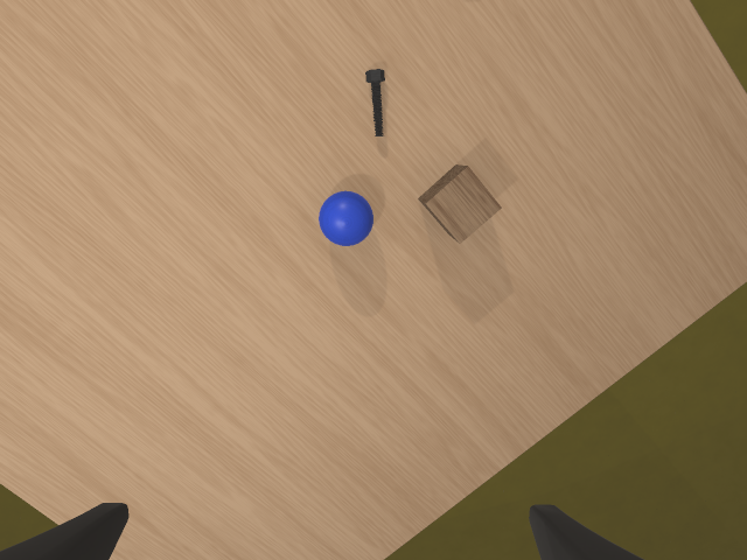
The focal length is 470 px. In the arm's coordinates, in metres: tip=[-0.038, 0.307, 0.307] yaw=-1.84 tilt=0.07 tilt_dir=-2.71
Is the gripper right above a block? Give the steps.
Block: pixel (460, 202)
Going straight down, the gripper lands at: (343, 259)
Gap right in the image ≈ 0.088 m
Gap up in the image ≈ 0.052 m
Image right, in the arm's axes = (cos(yaw), sin(yaw)) = (cos(-1.84), sin(-1.84)) = (-0.266, -0.964)
Image up, in the arm's axes = (-sin(yaw), cos(yaw)) = (0.964, -0.266)
Move = gap right · image right + gap up · image up = 0.088 · (-0.266, -0.964) + 0.052 · (0.964, -0.266) = (0.027, -0.099) m
Goal = tip + move = (-0.038, 0.307) + (0.027, -0.099) = (-0.011, 0.208) m
Distance to move = √(0.027² + (-0.099)²) = 0.103 m
Lined up (within 0.02 m)? 0.103 ≥ 0.02, so no
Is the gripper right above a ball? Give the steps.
Ball: pixel (346, 218)
Going straight down, the gripper lands at: (343, 259)
Gap right in the image ≈ 0.003 m
Gap up in the image ≈ 0.040 m
Image right, in the arm's axes = (cos(yaw), sin(yaw)) = (cos(-1.84), sin(-1.84)) = (-0.266, -0.964)
Image up, in the arm's axes = (-sin(yaw), cos(yaw)) = (0.964, -0.266)
Move = gap right · image right + gap up · image up = 0.003 · (-0.266, -0.964) + 0.040 · (0.964, -0.266) = (0.038, -0.014) m
Goal = tip + move = (-0.038, 0.307) + (0.038, -0.014) = (0.000, 0.293) m
Distance to move = √(0.038² + (-0.014)²) = 0.040 m
Lined up (within 0.02 m)? 0.040 ≥ 0.02, so no
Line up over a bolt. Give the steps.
Bolt: pixel (376, 95)
Going straight down, the gripper lands at: (343, 259)
Gap right in the image ≈ 0.026 m
Gap up in the image ≈ 0.130 m
Image right, in the arm's axes = (cos(yaw), sin(yaw)) = (cos(-1.84), sin(-1.84)) = (-0.266, -0.964)
Image up, in the arm's axes = (-sin(yaw), cos(yaw)) = (0.964, -0.266)
Move = gap right · image right + gap up · image up = 0.026 · (-0.266, -0.964) + 0.130 · (0.964, -0.266) = (0.118, -0.060) m
Goal = tip + move = (-0.038, 0.307) + (0.118, -0.060) = (0.080, 0.247) m
Distance to move = √(0.118² + (-0.060)²) = 0.132 m
Lined up before the move (within 0.02 m)? 0.132 ≥ 0.02, so no
